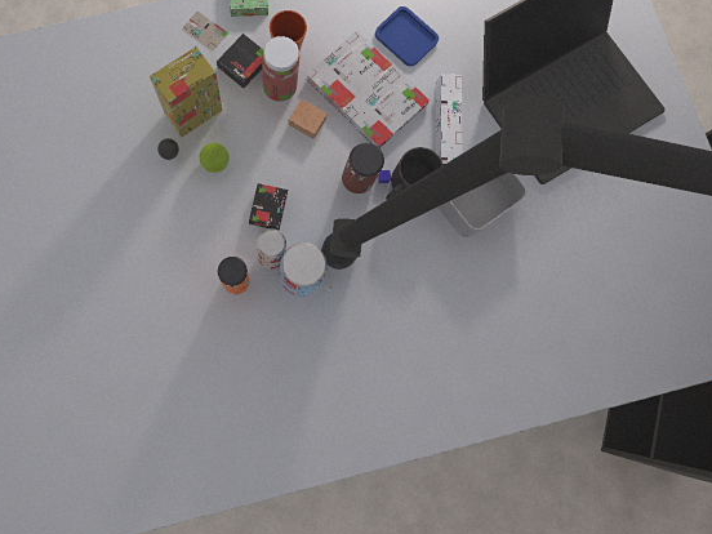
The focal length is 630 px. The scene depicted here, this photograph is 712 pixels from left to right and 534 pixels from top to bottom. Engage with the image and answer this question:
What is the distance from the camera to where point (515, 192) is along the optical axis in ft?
4.264

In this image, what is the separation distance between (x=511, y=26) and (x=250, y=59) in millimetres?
510

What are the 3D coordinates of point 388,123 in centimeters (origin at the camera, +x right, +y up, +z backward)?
(6.4, 29.4, -129.1)

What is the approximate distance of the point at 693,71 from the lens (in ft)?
6.964

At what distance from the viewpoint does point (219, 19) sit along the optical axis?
4.276 feet

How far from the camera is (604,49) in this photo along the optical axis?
1392 mm

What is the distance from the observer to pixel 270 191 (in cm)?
123.0

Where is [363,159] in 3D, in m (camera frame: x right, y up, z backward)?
(0.011, 0.199, -1.167)

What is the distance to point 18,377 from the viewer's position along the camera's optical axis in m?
1.132

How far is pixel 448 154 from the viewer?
1280 millimetres

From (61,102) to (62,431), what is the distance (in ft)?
2.171

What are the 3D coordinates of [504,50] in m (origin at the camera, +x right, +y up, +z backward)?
(0.286, 0.423, -1.262)

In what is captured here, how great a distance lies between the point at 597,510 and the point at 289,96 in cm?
141.3

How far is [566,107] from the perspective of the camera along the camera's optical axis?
4.462ft

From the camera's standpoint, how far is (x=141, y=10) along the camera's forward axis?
128.3cm
